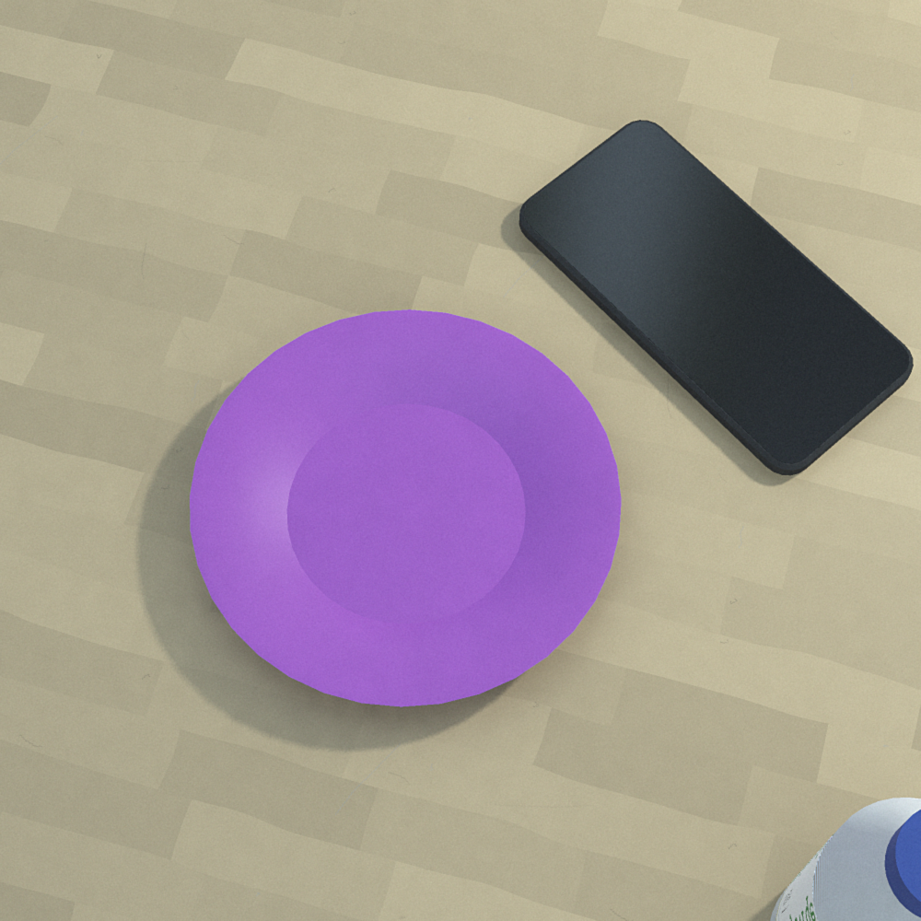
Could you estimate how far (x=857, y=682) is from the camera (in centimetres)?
64.0

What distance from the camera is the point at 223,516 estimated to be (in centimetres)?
65.1

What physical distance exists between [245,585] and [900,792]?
244 millimetres

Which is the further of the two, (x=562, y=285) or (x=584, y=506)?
(x=562, y=285)

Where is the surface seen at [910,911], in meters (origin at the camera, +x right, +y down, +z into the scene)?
(0.123, 0.123, 0.484)

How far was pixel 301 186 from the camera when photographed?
0.73 meters

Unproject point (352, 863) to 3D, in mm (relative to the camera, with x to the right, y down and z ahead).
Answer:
(-37, 139, 611)

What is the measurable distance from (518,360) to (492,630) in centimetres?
10.8

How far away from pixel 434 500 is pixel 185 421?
0.335 feet

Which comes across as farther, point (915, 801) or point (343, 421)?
point (343, 421)

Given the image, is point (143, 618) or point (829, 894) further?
point (143, 618)

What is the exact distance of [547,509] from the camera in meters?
0.66

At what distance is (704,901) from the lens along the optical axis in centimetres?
60.7

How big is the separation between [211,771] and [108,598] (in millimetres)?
77

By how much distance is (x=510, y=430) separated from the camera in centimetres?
67.3

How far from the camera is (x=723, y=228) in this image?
0.71 meters

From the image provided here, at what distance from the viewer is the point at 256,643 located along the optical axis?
62.8cm
